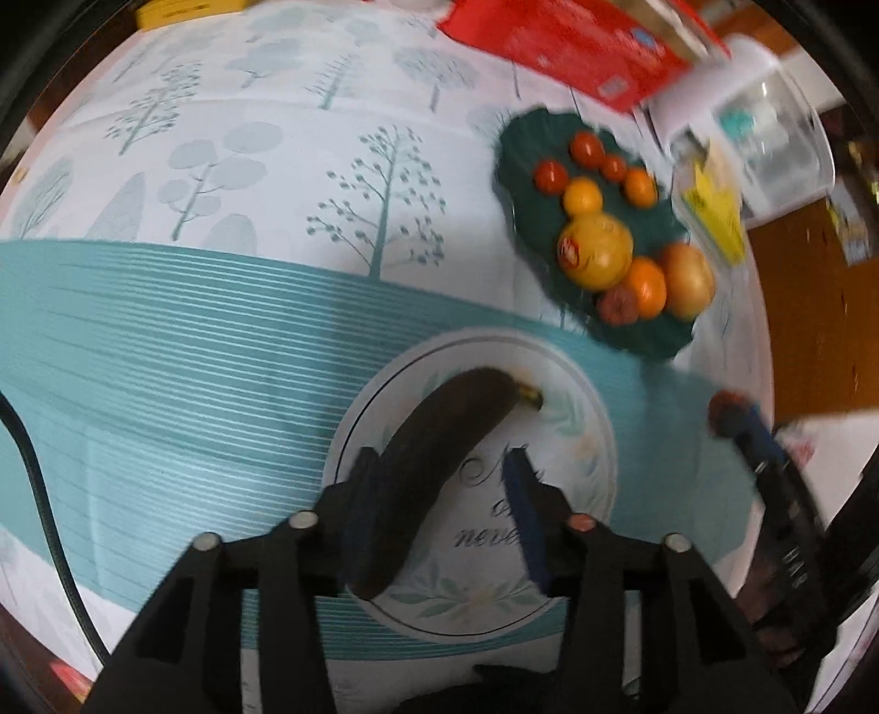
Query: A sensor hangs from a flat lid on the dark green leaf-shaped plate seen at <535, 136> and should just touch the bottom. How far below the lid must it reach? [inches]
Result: 0.8
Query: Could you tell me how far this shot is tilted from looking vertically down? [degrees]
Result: 21
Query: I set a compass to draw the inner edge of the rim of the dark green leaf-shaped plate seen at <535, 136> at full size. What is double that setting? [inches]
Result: 8.4
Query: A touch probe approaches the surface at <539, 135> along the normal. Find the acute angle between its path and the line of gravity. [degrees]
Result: 28
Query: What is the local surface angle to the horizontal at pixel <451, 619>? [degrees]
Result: 0
